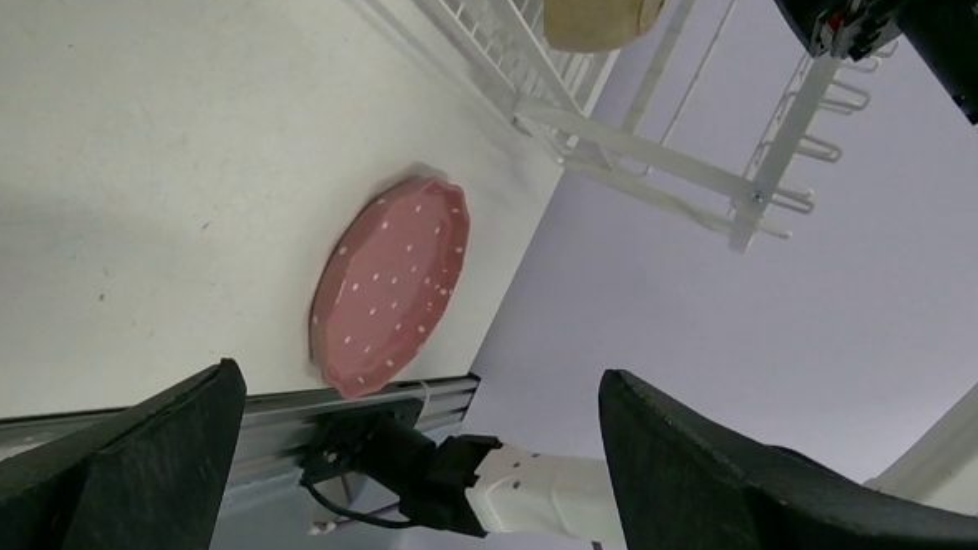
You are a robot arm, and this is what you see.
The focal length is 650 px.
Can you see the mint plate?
No
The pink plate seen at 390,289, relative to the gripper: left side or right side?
left
